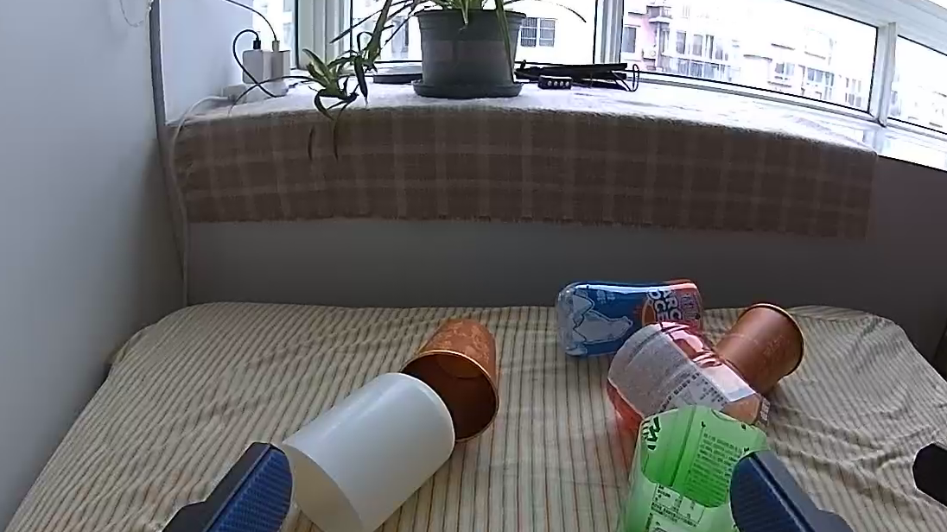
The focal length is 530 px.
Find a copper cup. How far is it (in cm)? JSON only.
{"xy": [765, 345], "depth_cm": 39.0}
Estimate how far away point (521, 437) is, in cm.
37.6
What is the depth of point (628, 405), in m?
0.350
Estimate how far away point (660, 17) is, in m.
1.191
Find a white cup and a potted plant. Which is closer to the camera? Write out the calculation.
White cup: at (381, 442), depth ≈ 28.2 cm
Potted plant: at (467, 25), depth ≈ 59.5 cm
Compare the depths: 28.2 < 59.5
Closer to the camera: white cup
